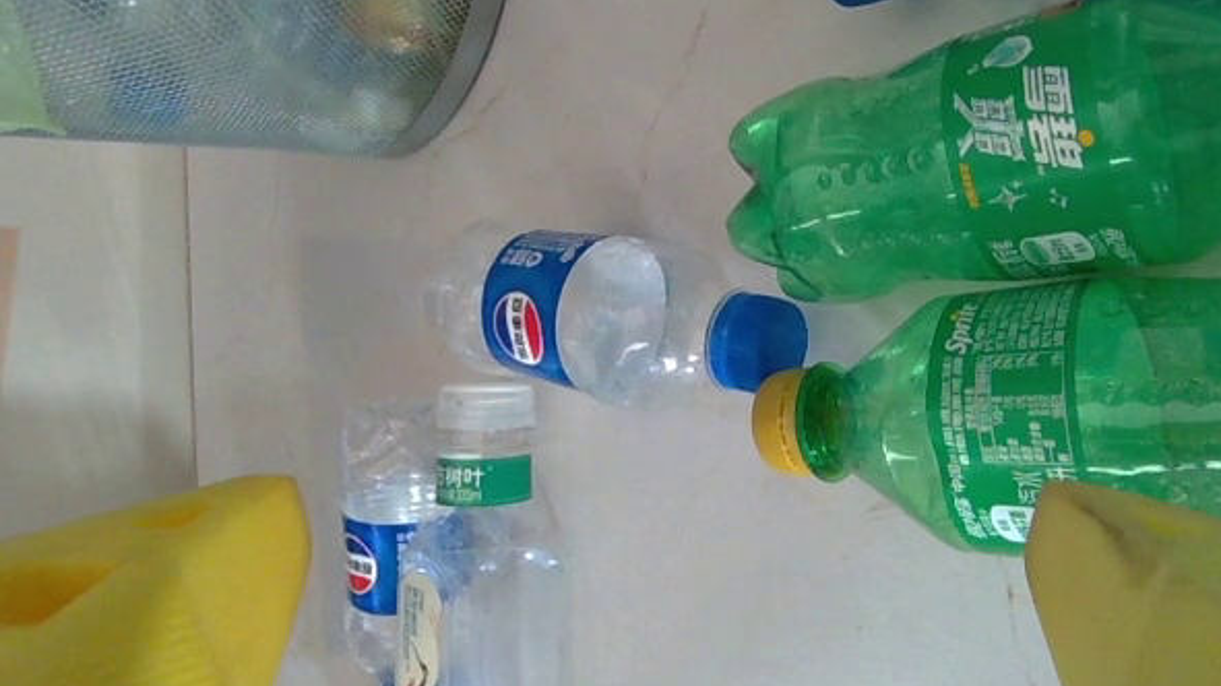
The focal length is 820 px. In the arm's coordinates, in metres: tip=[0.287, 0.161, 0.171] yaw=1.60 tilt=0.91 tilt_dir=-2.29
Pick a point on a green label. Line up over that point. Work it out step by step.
Green label: at (1003, 416)
Going straight down, the gripper lands at: (998, 429)
Gap right in the image ~ 0.000 m
Gap up in the image ~ 0.003 m
Image right, in the arm's axes = (cos(yaw), sin(yaw)) = (cos(1.60), sin(1.60)) = (-0.029, 1.000)
Image up, in the arm's axes = (-sin(yaw), cos(yaw)) = (-1.000, -0.029)
Move = gap right * image right + gap up * image up = 0.000 * (-0.029, 1.000) + 0.003 * (-1.000, -0.029) = (-0.003, 0.000) m
Goal = tip + move = (0.287, 0.161) + (-0.003, 0.000) = (0.284, 0.161) m
Length of the move = sqrt((-0.003)**2 + 0.000**2) = 0.003 m
Already lined up (within 0.02 m)? 0.003 < 0.02, so yes
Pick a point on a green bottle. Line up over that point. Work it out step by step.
Green bottle: at (1118, 131)
Going straight down, the gripper lands at: (998, 429)
Gap right in the image ~ 0.025 m
Gap up in the image ~ 0.058 m
Image right, in the arm's axes = (cos(yaw), sin(yaw)) = (cos(1.60), sin(1.60)) = (-0.029, 1.000)
Image up, in the arm's axes = (-sin(yaw), cos(yaw)) = (-1.000, -0.029)
Move = gap right * image right + gap up * image up = 0.025 * (-0.029, 1.000) + 0.058 * (-1.000, -0.029) = (-0.059, 0.023) m
Goal = tip + move = (0.287, 0.161) + (-0.059, 0.023) = (0.228, 0.184) m
Length of the move = sqrt((-0.059)**2 + 0.023**2) = 0.063 m
Already lined up (within 0.02 m)? 0.063 >= 0.02, so no
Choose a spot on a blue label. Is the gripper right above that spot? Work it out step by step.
Blue label: at (529, 271)
Going straight down, the gripper lands at: (998, 429)
Gap right in the image ~ -0.165 m
Gap up in the image ~ 0.038 m
Image right, in the arm's axes = (cos(yaw), sin(yaw)) = (cos(1.60), sin(1.60)) = (-0.029, 1.000)
Image up, in the arm's axes = (-sin(yaw), cos(yaw)) = (-1.000, -0.029)
Move = gap right * image right + gap up * image up = -0.165 * (-0.029, 1.000) + 0.038 * (-1.000, -0.029) = (-0.033, -0.166) m
Goal = tip + move = (0.287, 0.161) + (-0.033, -0.166) = (0.254, -0.005) m
Length of the move = sqrt((-0.033)**2 + (-0.166)**2) = 0.169 m
Lined up (within 0.02 m)? 0.169 >= 0.02, so no
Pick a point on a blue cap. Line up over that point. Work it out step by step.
Blue cap: at (759, 331)
Going straight down, the gripper lands at: (998, 429)
Gap right in the image ~ -0.079 m
Gap up in the image ~ 0.018 m
Image right, in the arm's axes = (cos(yaw), sin(yaw)) = (cos(1.60), sin(1.60)) = (-0.029, 1.000)
Image up, in the arm's axes = (-sin(yaw), cos(yaw)) = (-1.000, -0.029)
Move = gap right * image right + gap up * image up = -0.079 * (-0.029, 1.000) + 0.018 * (-1.000, -0.029) = (-0.016, -0.080) m
Goal = tip + move = (0.287, 0.161) + (-0.016, -0.080) = (0.271, 0.081) m
Length of the move = sqrt((-0.016)**2 + (-0.080)**2) = 0.082 m
Already lined up (within 0.02 m)? 0.082 >= 0.02, so no
